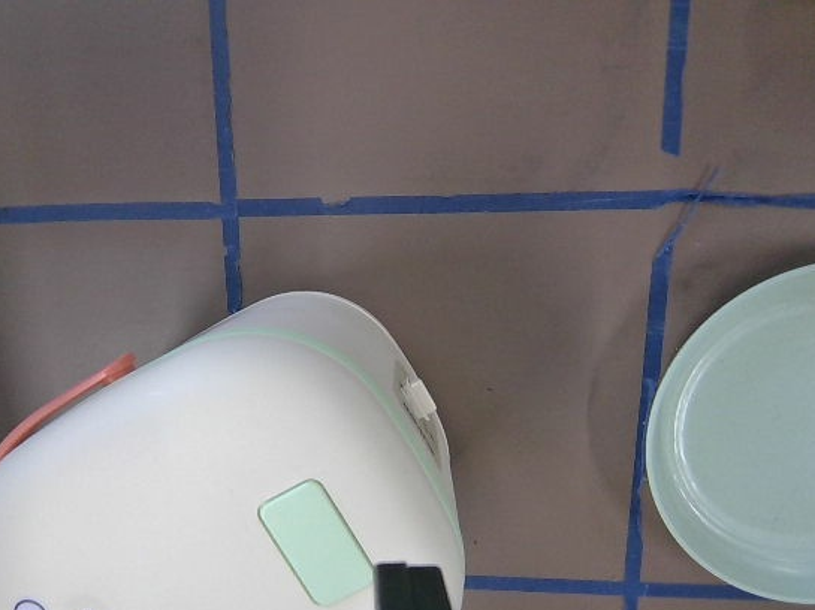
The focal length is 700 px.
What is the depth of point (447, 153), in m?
0.384
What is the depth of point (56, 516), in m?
0.252
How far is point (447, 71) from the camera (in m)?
0.373
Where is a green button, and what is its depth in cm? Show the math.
Pixel: (304, 522)
Endpoints: (284, 492), (349, 594)
Span in the image = sqrt((349 - 284)**2 + (594 - 492)**2) = 121 px
Physical span ~ 4.4 cm
Depth = focal length * physical span / span in the image = 700 * 4.4 / 121 = 25.5 cm
